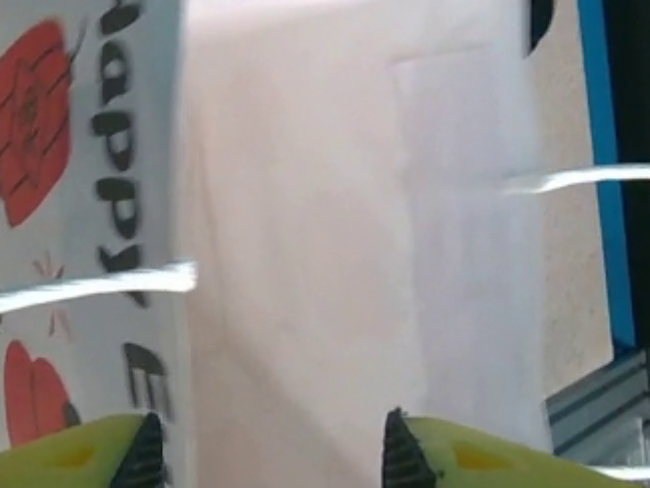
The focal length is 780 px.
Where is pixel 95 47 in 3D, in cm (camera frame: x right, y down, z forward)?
(-4.8, -4.1, 15.6)

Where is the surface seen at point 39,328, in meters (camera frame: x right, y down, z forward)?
(-0.071, 0.021, 0.191)

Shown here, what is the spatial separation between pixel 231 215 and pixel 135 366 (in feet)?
0.495

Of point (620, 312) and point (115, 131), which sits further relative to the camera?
point (620, 312)

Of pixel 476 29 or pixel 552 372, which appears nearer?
pixel 476 29

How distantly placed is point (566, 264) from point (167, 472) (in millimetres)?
647

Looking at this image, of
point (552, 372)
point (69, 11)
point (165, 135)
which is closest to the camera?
point (165, 135)

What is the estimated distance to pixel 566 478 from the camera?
0.077m

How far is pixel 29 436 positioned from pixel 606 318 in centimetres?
68.5

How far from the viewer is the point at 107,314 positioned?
0.162 metres

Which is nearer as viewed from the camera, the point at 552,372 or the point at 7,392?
the point at 7,392

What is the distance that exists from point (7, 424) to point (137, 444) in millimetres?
156

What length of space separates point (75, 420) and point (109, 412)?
2.0 cm

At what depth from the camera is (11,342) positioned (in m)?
0.207

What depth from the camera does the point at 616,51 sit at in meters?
0.806

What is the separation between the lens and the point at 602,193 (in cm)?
80.1

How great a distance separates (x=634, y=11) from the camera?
78.6cm

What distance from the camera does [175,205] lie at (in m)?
0.138

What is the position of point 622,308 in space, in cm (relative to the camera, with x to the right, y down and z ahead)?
(30.5, 6.4, 83.8)

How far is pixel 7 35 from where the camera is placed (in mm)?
191

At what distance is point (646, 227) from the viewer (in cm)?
82.0

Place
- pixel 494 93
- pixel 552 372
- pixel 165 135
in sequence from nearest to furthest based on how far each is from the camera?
pixel 165 135 → pixel 494 93 → pixel 552 372
